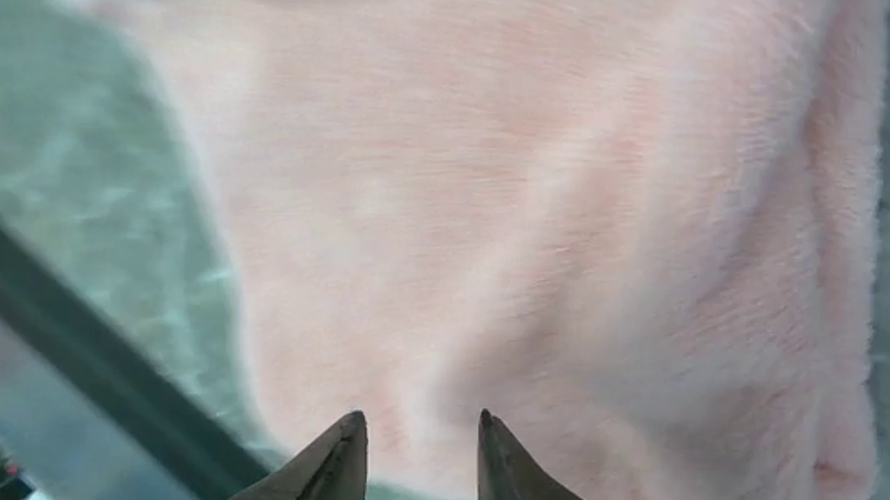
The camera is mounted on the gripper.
[request] Which side of the fingers is the pink towel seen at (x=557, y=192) on, and how far over in inches?
[reply] 1.3 inches right.
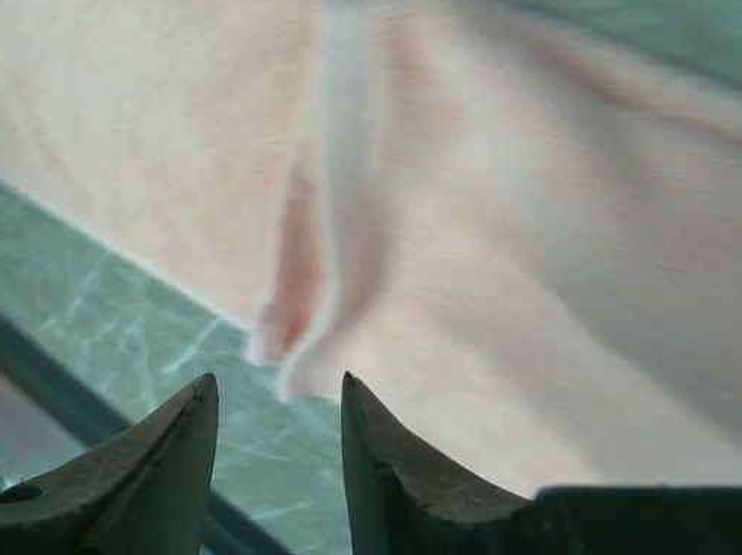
[request] Which side of the fingers is the pink towel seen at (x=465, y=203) on, and how far over in inches?
[reply] 2.3 inches right.
